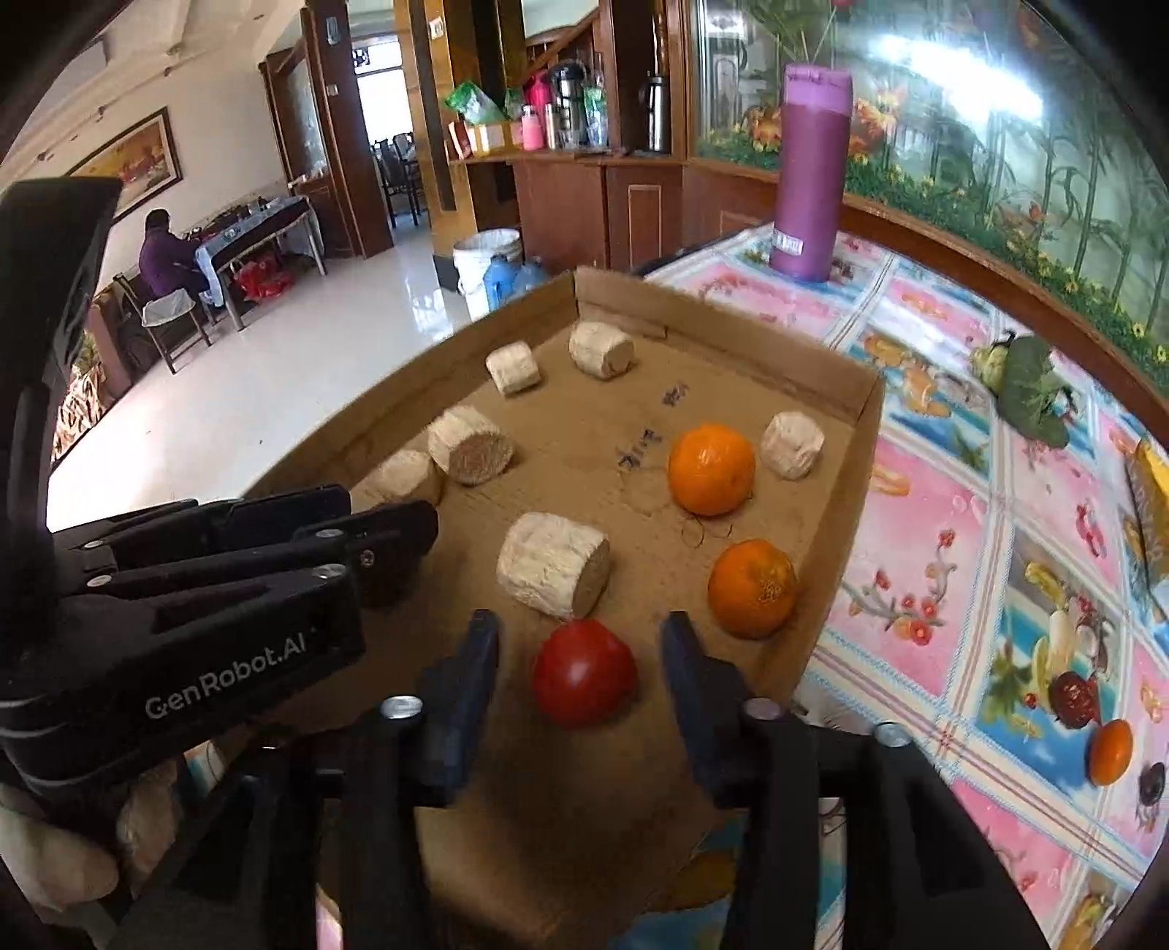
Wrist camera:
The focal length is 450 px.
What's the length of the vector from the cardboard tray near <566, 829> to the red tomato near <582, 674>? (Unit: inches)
2.1 inches
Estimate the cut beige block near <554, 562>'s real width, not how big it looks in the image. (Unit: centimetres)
3.6 centimetres
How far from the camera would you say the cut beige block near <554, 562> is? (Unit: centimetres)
13.3 centimetres
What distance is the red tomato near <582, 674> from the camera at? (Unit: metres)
0.113 metres
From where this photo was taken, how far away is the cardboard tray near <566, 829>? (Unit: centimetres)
10.9 centimetres
